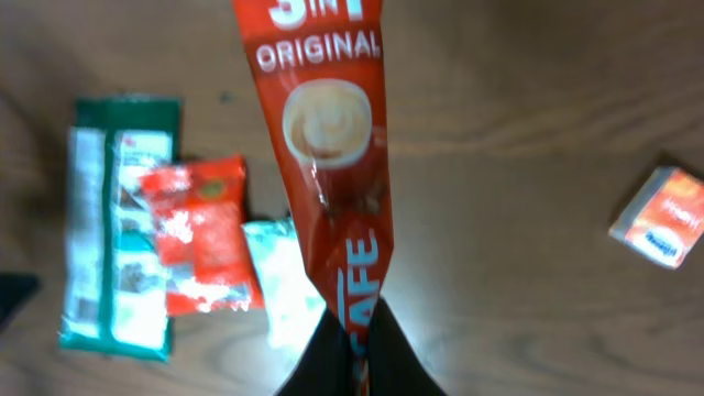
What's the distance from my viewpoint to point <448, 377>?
36.8 cm
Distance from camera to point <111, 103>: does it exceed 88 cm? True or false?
False
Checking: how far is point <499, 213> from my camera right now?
35.3 cm
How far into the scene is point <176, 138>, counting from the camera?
39.9 cm
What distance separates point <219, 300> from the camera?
36.7 cm
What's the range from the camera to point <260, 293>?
37.2 cm
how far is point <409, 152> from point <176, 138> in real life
25.8 cm
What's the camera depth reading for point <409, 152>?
36.4 cm
